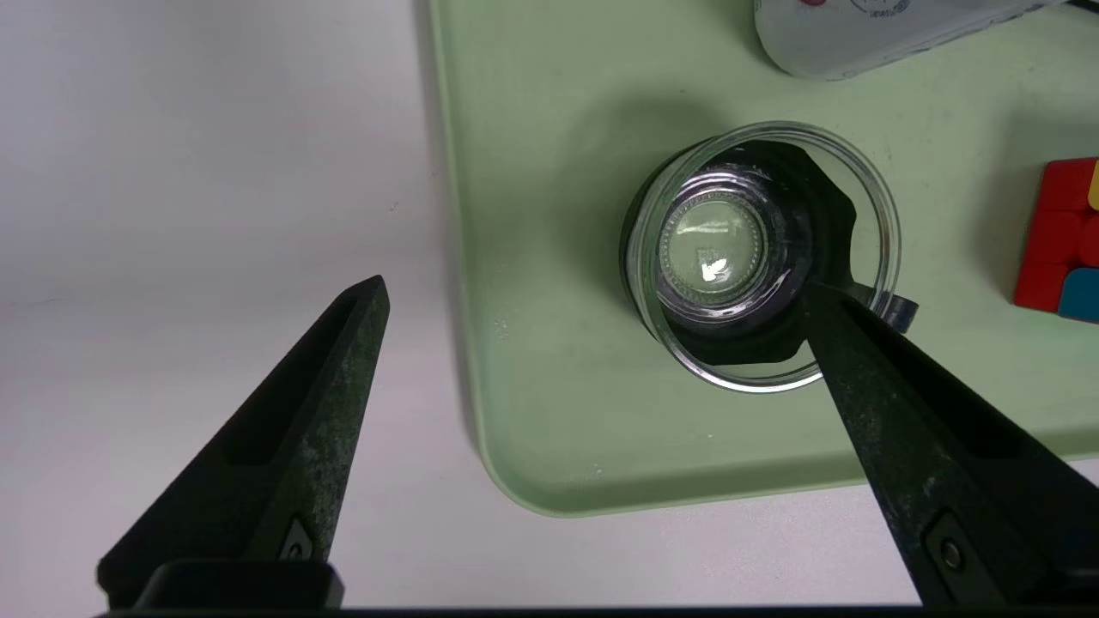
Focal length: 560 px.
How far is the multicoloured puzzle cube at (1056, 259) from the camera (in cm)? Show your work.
Real size ~ 5.5 cm
Endpoints: (1056, 161), (1056, 312)
Size in the image = 312 - 161 = 151 px
Distance from the camera = focal length * real size / size in the image = 560 * 5.5 / 151 = 20.4 cm
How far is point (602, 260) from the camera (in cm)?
20.1
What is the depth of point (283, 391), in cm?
8.6
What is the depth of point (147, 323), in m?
0.20
